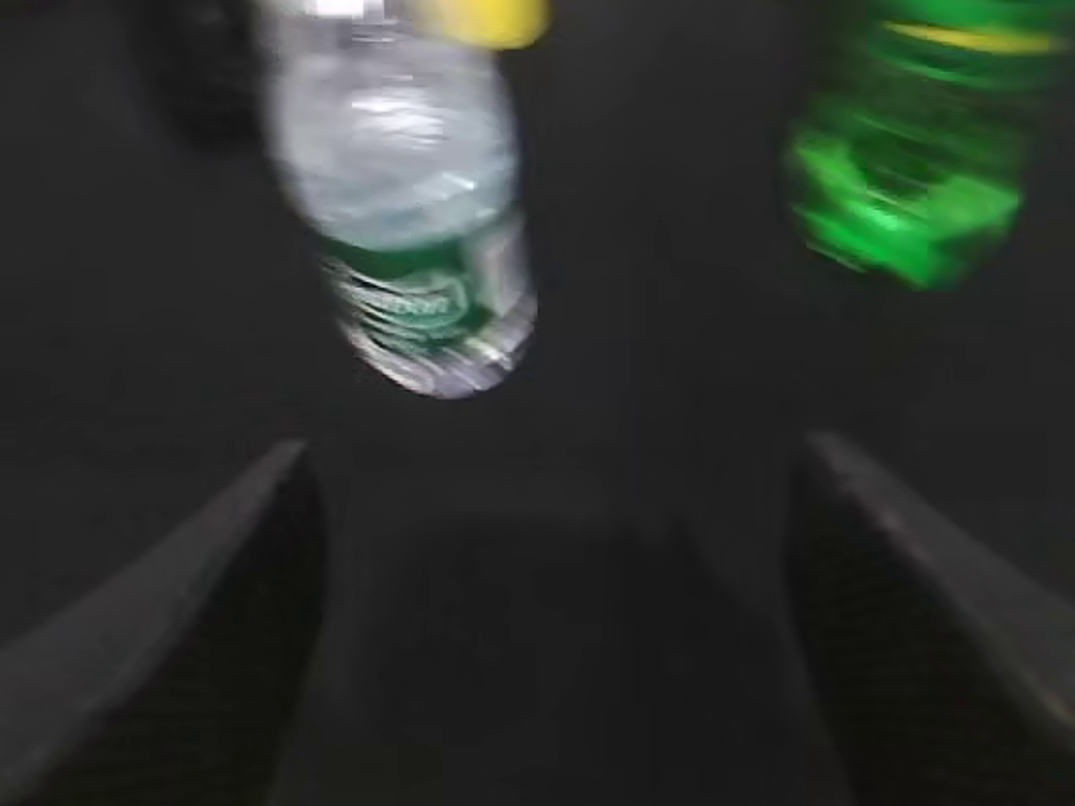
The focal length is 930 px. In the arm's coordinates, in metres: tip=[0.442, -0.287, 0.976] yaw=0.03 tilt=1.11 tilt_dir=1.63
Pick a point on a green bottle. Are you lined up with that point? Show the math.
Green bottle: pixel (926, 106)
Going straight down, the gripper lands at: (591, 775)
Offset right in the image ≈ 0.104 m
Offset up in the image ≈ 0.154 m
Image right, in the arm's axes = (cos(yaw), sin(yaw)) = (cos(0.03), sin(0.03)) = (1.000, 0.030)
Image up, in the arm's axes = (-sin(yaw), cos(yaw)) = (-0.030, 1.000)
Move = offset right * image right + offset up * image up = 0.104 * (1.000, 0.030) + 0.154 * (-0.030, 1.000) = (0.099, 0.157) m
New position = tip + move = (0.442, -0.287) + (0.099, 0.157) = (0.541, -0.130) m
Distance to move = sqrt(0.099^2 + 0.157^2) = 0.186 m
Lined up (within 0.02 m)? 0.186 >= 0.02, so no
